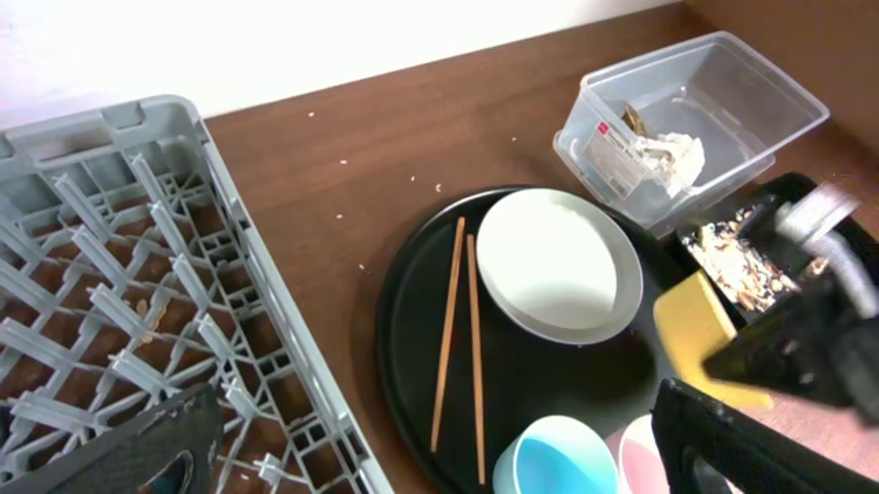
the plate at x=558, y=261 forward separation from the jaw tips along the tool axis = 37 centimetres
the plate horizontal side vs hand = right
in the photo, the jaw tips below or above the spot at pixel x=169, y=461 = above
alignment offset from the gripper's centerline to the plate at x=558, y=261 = 13 centimetres to the right / 16 centimetres down
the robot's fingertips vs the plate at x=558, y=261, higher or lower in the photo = lower
